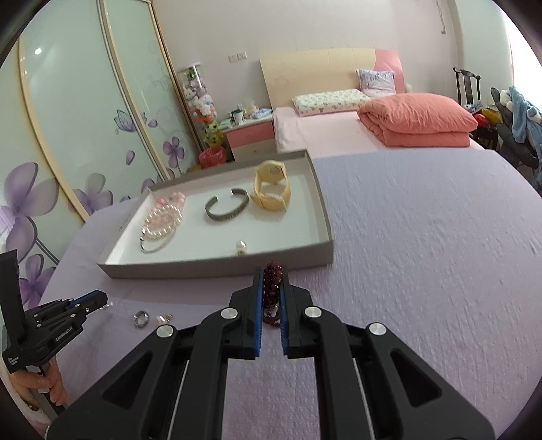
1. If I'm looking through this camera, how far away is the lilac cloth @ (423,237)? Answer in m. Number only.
0.189
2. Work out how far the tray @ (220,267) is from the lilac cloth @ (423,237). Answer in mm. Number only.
226
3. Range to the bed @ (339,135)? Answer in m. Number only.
1.151
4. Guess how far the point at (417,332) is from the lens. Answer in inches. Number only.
4.8
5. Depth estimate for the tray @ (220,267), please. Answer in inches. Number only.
8.0
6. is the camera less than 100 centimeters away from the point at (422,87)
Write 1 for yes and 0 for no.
0
